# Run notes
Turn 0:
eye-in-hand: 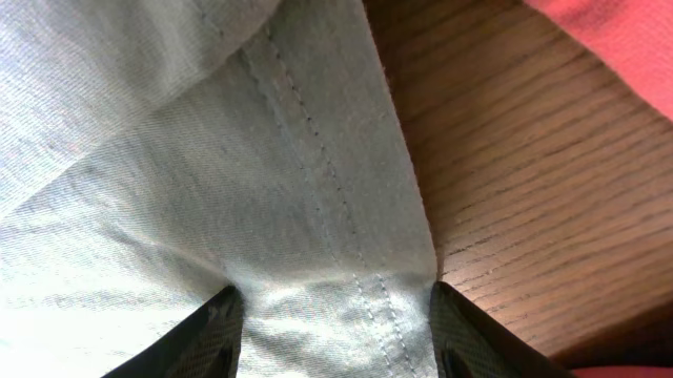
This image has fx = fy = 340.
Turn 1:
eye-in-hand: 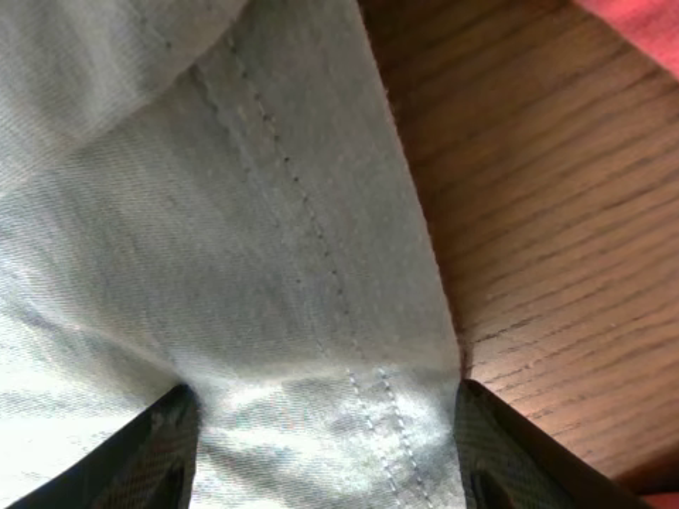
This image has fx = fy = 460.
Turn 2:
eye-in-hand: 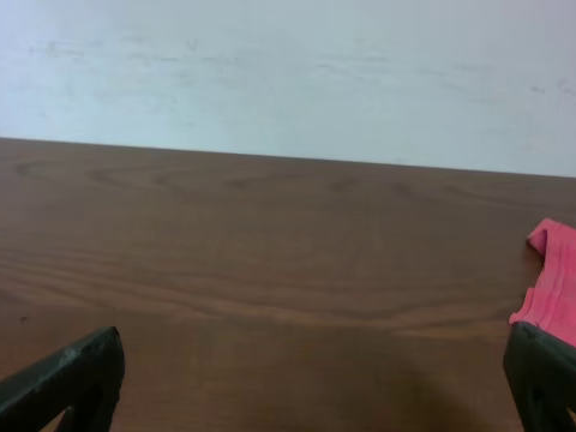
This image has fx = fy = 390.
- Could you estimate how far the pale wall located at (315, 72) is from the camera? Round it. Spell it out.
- Twenty-two inches
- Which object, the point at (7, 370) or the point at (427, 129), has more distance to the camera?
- The point at (427, 129)
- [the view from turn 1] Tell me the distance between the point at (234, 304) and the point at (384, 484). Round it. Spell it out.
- Two inches
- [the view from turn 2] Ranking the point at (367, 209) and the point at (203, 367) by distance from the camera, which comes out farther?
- The point at (367, 209)
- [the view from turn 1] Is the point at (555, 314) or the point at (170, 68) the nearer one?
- The point at (170, 68)
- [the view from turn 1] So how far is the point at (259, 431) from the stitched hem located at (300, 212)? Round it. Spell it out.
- Two inches
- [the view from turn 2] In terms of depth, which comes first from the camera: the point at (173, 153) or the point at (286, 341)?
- The point at (286, 341)
